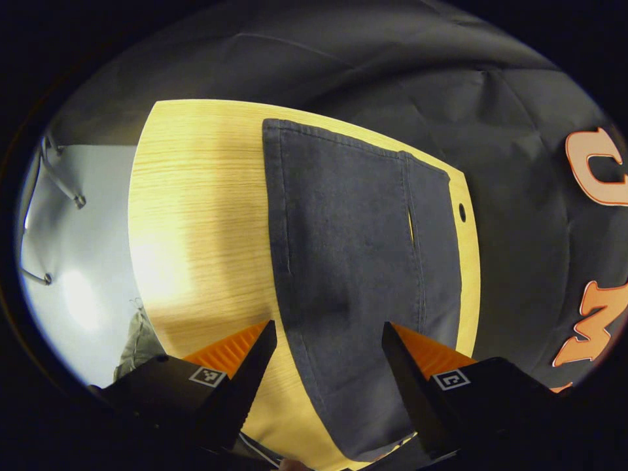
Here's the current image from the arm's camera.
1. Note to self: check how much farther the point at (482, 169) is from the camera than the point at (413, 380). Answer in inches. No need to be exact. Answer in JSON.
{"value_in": 18}
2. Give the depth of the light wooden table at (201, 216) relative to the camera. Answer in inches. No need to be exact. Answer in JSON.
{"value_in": 6}
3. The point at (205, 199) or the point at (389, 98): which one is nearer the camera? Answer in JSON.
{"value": "point at (205, 199)"}
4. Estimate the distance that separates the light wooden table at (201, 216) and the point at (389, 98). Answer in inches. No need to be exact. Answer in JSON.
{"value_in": 34}
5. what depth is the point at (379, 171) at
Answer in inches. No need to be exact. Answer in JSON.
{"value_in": 11}
